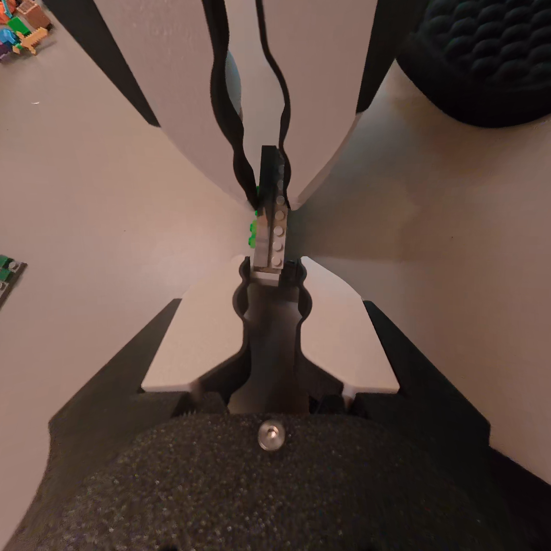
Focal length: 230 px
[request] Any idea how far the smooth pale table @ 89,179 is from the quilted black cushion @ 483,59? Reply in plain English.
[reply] Straight-line distance, the smooth pale table @ 89,179 to the quilted black cushion @ 483,59: 288 millimetres.
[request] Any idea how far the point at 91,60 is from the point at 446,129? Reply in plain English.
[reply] Straight-line distance, the point at 91,60 to the point at 446,129: 309 millimetres.
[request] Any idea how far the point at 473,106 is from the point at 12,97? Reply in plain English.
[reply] Straight-line distance, the point at 473,106 to the point at 12,97: 380 millimetres.
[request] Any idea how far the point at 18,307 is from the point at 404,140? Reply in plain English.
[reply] Straight-line distance, the point at 18,307 to the point at 404,140: 294 millimetres.
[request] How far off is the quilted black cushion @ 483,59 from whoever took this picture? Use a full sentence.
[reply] The distance between the camera and the quilted black cushion @ 483,59 comes out to 148 millimetres.
